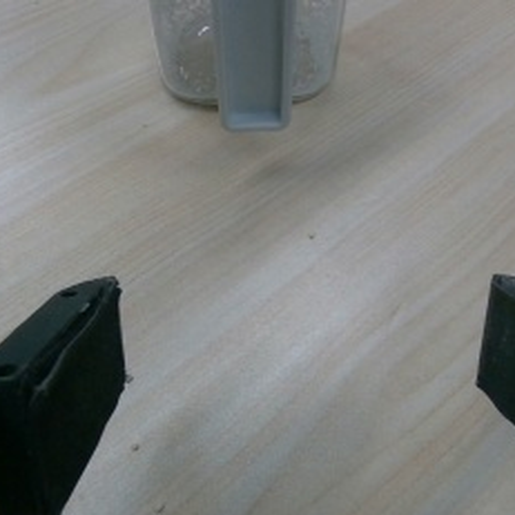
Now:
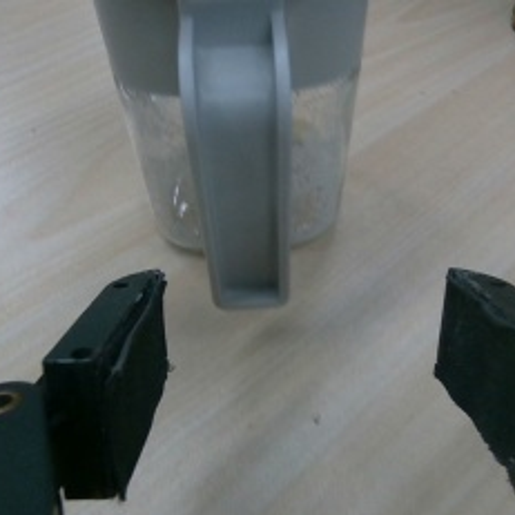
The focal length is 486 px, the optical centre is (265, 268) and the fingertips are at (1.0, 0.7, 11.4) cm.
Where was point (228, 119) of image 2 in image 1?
out of view
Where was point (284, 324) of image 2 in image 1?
[281, 165]
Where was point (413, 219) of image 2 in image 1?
[404, 84]
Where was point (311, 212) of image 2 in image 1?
[309, 74]
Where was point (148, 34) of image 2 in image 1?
out of view
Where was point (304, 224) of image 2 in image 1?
[301, 78]
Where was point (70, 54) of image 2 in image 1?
out of view
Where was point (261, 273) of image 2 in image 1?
[267, 103]
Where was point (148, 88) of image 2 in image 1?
out of view
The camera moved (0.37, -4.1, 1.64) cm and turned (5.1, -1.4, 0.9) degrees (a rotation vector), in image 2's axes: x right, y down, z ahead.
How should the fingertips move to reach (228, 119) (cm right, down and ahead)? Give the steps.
In image 1: out of view, so can't triangulate
Depth by eye ≈ 10.8 cm
Right of the camera = (x - centre x) * depth / focal length = (228 - 265) * 10.8 / 486 = -0.8 cm
Down from the camera = (y - centre y) * depth / focal length = (119 - 268) * 10.8 / 486 = -3.3 cm
Offset = (right, down, depth) - fingertips = (-0.8, -3.3, 10.8) - (1.0, 0.7, 11.4) = (-1.8, -4.0, -0.6) cm
Is that point where the fingertips would close? no
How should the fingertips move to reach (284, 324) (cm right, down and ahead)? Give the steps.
In image 1: (281, 165)
Lens distortion: small
Without the rotation = (281, 165) rotated by (-5.1, 1.4, -0.9) degrees = (291, 209)
Disparity in y = 209 - 324 = -115 px
Pixels from centre = 209 - 268 = -59 px
Depth = (focal length * move down - pixels from centre * move ahead) / disparity = (486 * (-4.1) - (-59) * 1.64) / (-115) = (-1992.6 - (-96.76)) / (-115) = -1895.84 / (-115) = 16.5 cm
Right of the camera = (x - centre x) * depth / focal length = (284 - 265) * 16.5 / 486 = 0.6 cm
Down from the camera = (y - centre y) * depth / focal length = (324 - 268) * 16.5 / 486 = 1.9 cm
Offset = (right, down, depth) - fingertips = (0.6, 1.9, 16.5) - (1.0, 0.7, 11.4) = (-0.4, 1.2, 5.1) cm
Is that point where the fingertips would close? no
